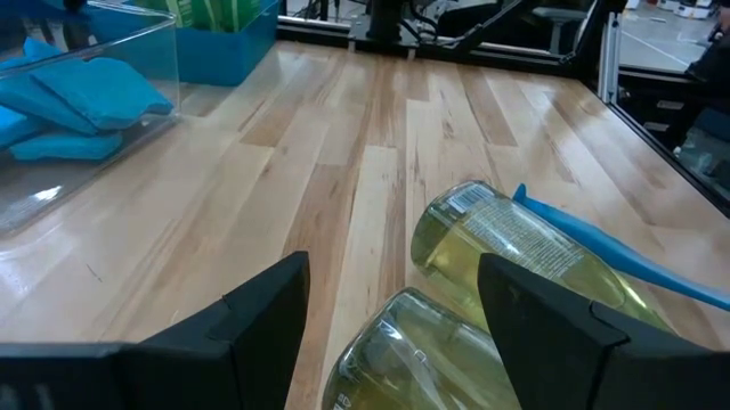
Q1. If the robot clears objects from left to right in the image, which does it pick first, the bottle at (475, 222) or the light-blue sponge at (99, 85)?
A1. The light-blue sponge.

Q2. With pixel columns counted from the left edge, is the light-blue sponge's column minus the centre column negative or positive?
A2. Negative.

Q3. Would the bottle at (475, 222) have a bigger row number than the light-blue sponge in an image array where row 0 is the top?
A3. Yes.

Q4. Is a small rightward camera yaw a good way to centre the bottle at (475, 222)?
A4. Yes.

